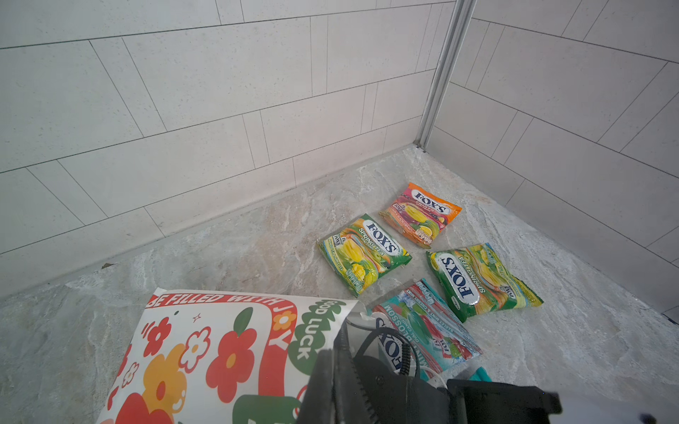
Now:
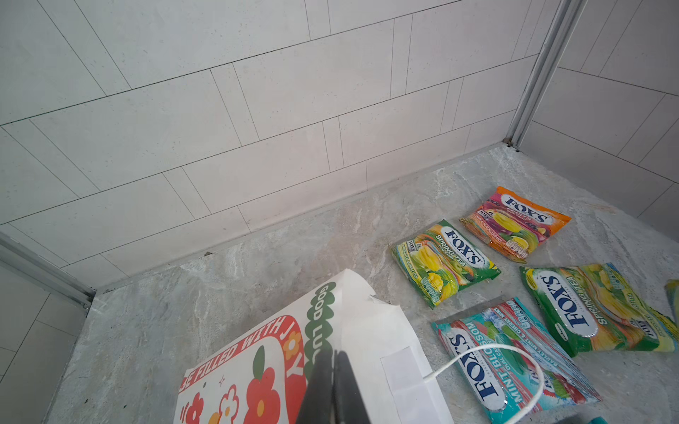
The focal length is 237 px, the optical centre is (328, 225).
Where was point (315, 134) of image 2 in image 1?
[235, 128]
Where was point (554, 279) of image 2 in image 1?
[450, 259]
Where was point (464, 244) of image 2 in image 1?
[382, 235]
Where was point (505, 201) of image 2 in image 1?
[414, 196]
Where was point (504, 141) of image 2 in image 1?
[414, 143]
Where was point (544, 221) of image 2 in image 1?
[443, 211]
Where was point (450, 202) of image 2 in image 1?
[371, 198]
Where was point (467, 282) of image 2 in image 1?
[385, 269]
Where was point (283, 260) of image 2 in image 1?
[204, 265]
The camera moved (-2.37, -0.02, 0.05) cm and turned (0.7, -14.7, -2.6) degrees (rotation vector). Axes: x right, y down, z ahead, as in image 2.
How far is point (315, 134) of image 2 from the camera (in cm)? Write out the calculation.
Same point in image 1: (235, 128)
Lens distortion: small
Without the rotation = (235, 128) rotated by (-0.7, 14.7, 2.6) degrees = (304, 135)
Disparity in x = 304 - 315 = -11 px
Pixels from centre = 304 - 328 = -24 px
Depth = (focal length * move right - pixels from centre * move ahead) / disparity = (237 * (-2.37) - (-24) * 0.05) / (-11) = (-561.69 - (-1.2)) / (-11) = -560.49 / (-11) = 51.0 cm
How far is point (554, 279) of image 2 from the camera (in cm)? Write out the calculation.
Same point in image 1: (450, 259)
Lens distortion: small
Without the rotation = (450, 259) rotated by (-0.7, 14.7, 2.6) degrees = (539, 277)
Disparity in x = 539 - 554 = -15 px
Pixels from centre = 539 - 328 = 211 px
Depth = (focal length * move right - pixels from centre * move ahead) / disparity = (237 * (-2.37) - 211 * 0.05) / (-15) = (-561.69 - 10.55) / (-15) = -572.24 / (-15) = 38.1 cm
